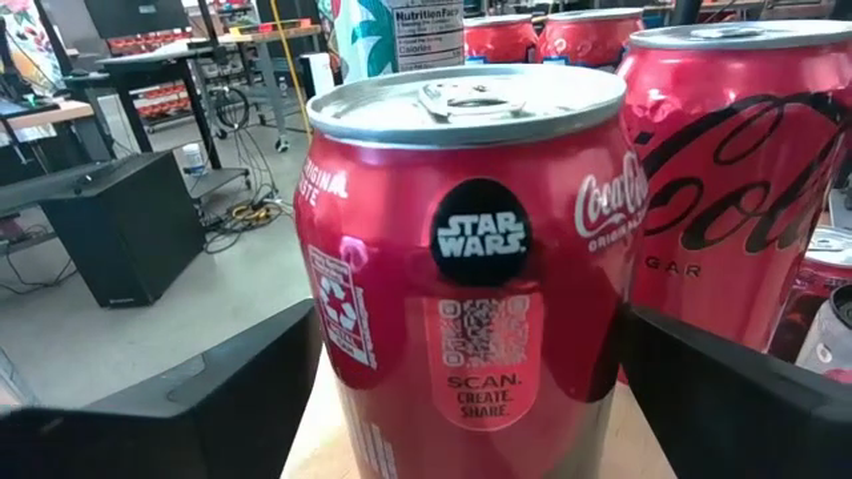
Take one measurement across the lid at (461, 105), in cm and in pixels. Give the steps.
Physical span ≈ 5.3 cm
Edge pixels: (308, 112), (622, 99)
Span in the image = √((622 − 308)² + (112 − 99)²) = 314 px
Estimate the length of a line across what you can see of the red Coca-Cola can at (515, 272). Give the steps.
Physical span ≈ 6.0 cm
Edge pixels: (308, 272), (630, 272)
Span in the image = 630 − 308 = 322 px
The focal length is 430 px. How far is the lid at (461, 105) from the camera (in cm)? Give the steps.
Distance from the camera = focal length × physical span ÷ span in the image = 430 × 5.3 ÷ 314 = 7.3 cm
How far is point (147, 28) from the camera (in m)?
2.50
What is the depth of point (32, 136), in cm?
207.6
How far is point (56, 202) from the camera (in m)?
1.72
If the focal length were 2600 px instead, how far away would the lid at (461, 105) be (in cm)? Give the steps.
Distance from the camera = focal length × physical span ÷ span in the image = 2600 × 5.3 ÷ 314 = 43.9 cm
